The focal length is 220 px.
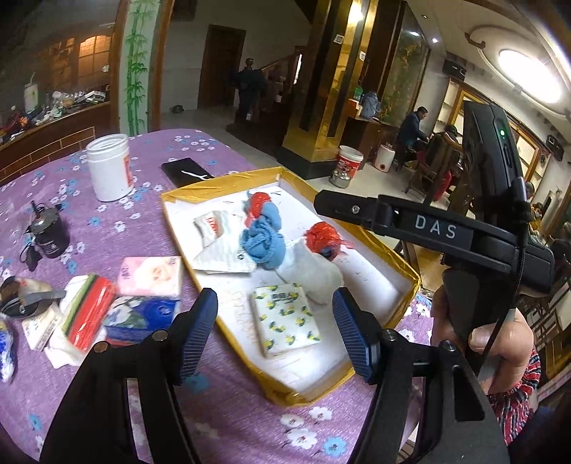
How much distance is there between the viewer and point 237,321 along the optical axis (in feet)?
0.71

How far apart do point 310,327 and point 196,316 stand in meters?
0.14

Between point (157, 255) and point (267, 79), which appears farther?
point (267, 79)

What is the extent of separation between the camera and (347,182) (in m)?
2.26

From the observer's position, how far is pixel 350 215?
0.14 metres

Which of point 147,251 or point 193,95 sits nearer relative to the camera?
point 147,251

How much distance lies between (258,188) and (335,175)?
2.04 metres

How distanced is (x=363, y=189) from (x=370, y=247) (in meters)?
2.28

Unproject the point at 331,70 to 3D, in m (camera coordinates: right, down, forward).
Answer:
(0.520, -1.484, 1.553)

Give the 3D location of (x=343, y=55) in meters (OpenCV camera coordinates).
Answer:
(0.634, -1.614, 1.435)

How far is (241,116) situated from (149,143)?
9.661ft

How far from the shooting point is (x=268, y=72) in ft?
9.21

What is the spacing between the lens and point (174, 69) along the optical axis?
3.07 meters

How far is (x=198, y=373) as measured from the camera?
0.17m

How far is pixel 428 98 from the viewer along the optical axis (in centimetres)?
294.6

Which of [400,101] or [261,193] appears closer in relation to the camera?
[261,193]

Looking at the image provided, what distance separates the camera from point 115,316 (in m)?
0.15

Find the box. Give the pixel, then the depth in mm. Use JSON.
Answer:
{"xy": [385, 250], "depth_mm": 278}
